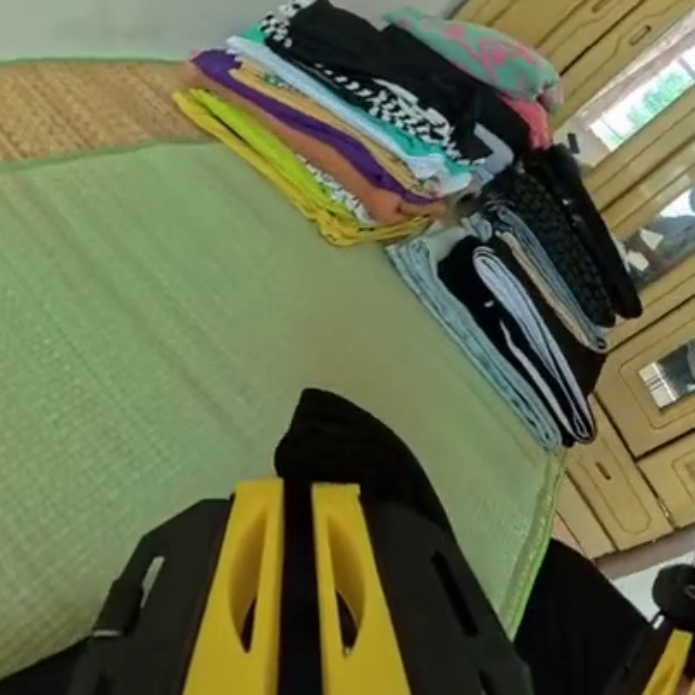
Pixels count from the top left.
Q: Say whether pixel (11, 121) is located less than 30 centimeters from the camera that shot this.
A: No
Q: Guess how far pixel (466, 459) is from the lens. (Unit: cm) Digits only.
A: 59.7
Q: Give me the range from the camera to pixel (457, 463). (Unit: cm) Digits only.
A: 58.0
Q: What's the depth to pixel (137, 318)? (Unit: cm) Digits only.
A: 42.7
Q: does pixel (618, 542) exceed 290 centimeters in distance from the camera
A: No
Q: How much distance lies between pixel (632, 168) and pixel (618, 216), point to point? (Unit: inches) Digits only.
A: 6.0
